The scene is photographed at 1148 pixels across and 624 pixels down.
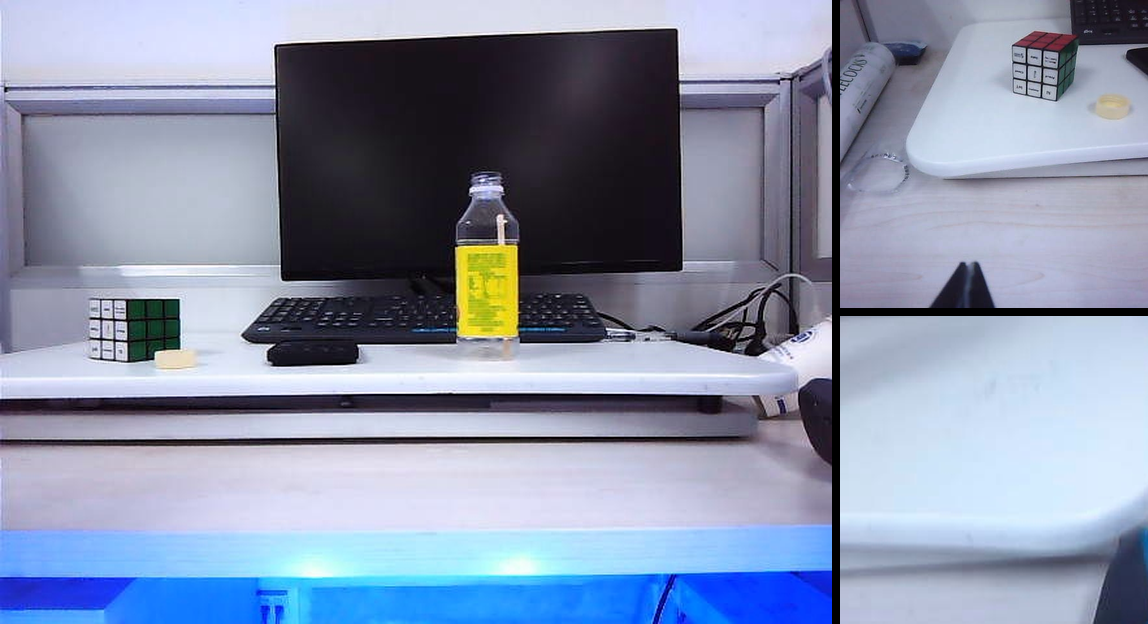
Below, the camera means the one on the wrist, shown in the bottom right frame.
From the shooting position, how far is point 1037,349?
0.404 meters

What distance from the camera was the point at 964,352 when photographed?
1.382ft

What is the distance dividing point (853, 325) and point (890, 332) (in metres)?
0.040

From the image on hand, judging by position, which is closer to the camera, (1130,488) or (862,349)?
(1130,488)

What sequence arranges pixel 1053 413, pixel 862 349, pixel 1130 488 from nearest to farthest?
1. pixel 1130 488
2. pixel 1053 413
3. pixel 862 349

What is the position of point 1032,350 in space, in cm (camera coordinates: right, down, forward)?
(2.4, -7.4, 40.4)

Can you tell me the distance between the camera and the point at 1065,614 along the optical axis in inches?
11.67

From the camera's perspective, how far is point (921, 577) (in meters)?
0.341

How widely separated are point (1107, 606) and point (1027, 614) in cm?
7.8

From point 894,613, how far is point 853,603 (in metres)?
0.025

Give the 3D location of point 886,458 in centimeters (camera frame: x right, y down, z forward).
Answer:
(-5.2, -0.5, 33.4)

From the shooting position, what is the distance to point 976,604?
1.034 feet

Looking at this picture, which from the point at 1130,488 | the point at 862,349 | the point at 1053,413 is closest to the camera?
the point at 1130,488

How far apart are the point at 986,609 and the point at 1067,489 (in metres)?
0.074

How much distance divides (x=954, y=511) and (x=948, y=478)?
0.026m

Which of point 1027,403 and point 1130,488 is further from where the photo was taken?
point 1027,403

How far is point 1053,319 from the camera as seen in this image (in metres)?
0.437

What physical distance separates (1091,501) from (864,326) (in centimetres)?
28.2

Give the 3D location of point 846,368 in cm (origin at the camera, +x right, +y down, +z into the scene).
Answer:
(-9.1, -6.4, 43.6)

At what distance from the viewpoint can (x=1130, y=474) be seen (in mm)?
280

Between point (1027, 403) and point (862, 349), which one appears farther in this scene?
point (862, 349)

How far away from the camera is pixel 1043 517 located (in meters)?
0.271

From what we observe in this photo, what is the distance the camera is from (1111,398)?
0.336m
